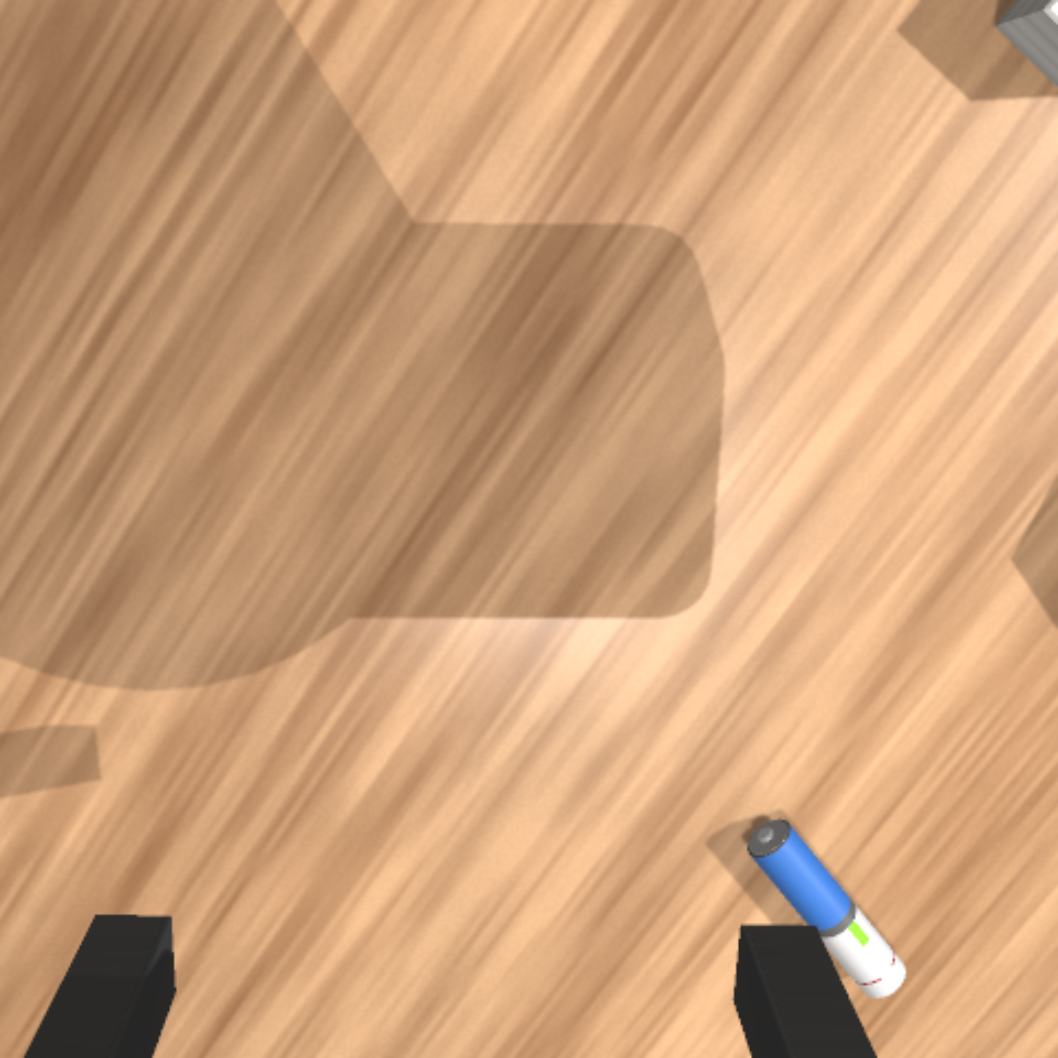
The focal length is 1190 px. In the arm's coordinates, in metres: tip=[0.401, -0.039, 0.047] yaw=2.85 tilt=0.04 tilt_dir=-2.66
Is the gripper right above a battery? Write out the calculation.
Battery: pixel (827, 909)
Spot straight below the gripper: (445, 660)
Error right in the picture ≈ 0.080 m
Error up in the picture ≈ -0.050 m
Picture right, in the arm's axes = (cos(yaw), sin(yaw)) = (cos(2.85), sin(2.85)) = (-0.958, 0.287)
Picture up, in the arm's axes = (-sin(yaw), cos(yaw)) = (-0.287, -0.958)
Move = error right × picture right + error up × picture up = 0.080 × (-0.958, 0.287) + (-0.050) × (-0.287, -0.958) = (-0.062, 0.071) m
New position = tip + move = (0.401, -0.039) + (-0.062, 0.071) = (0.339, 0.032) m
Length of the move = √((-0.062)² + 0.071²) = 0.094 m
Lined up (within 0.02 m)? 0.094 ≥ 0.02, so no
